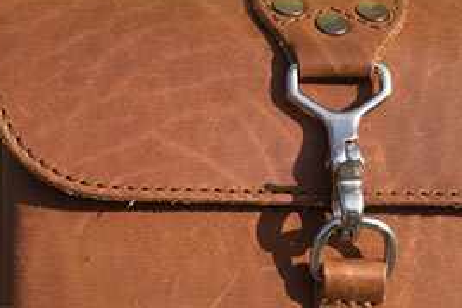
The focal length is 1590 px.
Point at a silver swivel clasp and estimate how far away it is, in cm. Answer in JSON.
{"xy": [345, 167], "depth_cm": 55.0}
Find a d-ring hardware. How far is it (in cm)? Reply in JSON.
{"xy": [338, 227], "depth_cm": 55.4}
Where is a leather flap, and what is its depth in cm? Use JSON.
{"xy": [231, 116], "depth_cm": 55.9}
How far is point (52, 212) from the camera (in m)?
0.552
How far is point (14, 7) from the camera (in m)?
0.560
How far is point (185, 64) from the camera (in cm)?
55.8
